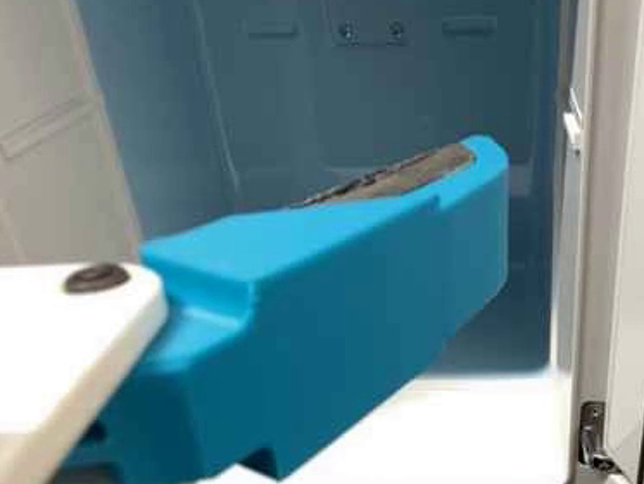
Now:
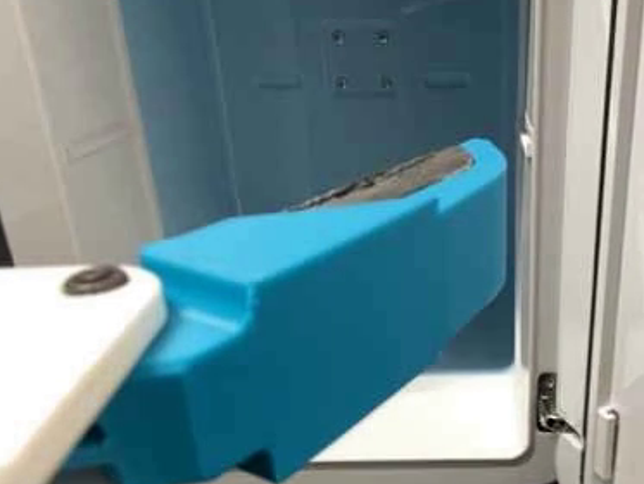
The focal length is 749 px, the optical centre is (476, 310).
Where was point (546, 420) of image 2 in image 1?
[590, 458]
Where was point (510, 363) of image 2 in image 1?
[543, 364]
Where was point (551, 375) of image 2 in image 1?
[598, 404]
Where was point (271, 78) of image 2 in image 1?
[263, 25]
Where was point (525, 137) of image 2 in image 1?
[571, 119]
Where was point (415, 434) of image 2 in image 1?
[437, 457]
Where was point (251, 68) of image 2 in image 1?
[238, 13]
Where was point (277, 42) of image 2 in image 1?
out of view
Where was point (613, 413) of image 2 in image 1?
out of view
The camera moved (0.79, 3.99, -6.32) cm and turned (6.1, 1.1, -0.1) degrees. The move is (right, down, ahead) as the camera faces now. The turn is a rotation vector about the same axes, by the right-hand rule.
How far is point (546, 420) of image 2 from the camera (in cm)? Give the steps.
Same point in image 1: (590, 458)
Lens distortion: small
Without the rotation = (590, 458) rotated by (-6.1, -1.1, 0.1) degrees = (578, 543)
Disparity in y = 543 − 420 = 123 px
Pixels from centre = 543 − 310 = 233 px
Depth = (focal length × move down − pixels from centre × move ahead) ÷ disparity = (749 × 3.99 − 233 × (-6.32)) ÷ 123 = (2988.51 − (-1472.56)) ÷ 123 = 4461.07 ÷ 123 = 36.3 cm
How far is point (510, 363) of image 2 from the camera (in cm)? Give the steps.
Same point in image 1: (543, 364)
Lens distortion: small
Without the rotation = (543, 364) rotated by (-6.1, -1.1, 0.1) degrees = (529, 445)
Disparity in y = 445 − 363 = 82 px
Pixels from centre = 445 − 310 = 135 px
Depth = (focal length × move down − pixels from centre × move ahead) ÷ disparity = (749 × 3.99 − 135 × (-6.32)) ÷ 82 = (2988.51 − (-853.2)) ÷ 82 = 3841.71 ÷ 82 = 46.9 cm
